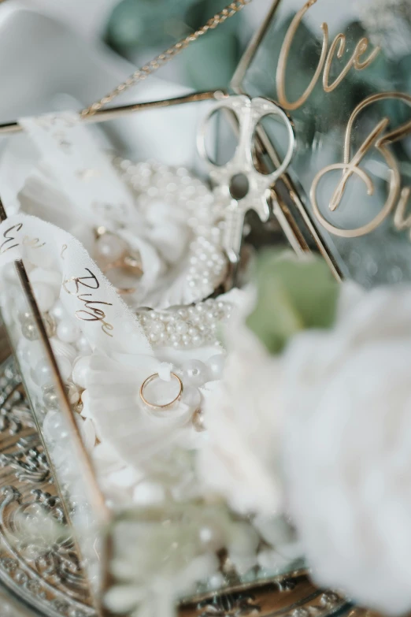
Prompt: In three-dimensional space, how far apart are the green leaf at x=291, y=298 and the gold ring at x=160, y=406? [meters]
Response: 0.107 m

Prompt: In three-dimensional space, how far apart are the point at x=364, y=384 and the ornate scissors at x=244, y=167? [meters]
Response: 0.229 m

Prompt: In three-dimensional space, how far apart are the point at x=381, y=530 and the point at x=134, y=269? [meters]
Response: 0.236 m

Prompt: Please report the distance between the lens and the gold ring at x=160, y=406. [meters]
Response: 0.361 m

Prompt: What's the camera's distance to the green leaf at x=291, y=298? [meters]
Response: 0.278 m

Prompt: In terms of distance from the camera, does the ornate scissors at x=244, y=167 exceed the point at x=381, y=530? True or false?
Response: True

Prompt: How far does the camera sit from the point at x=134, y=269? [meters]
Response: 0.456 m

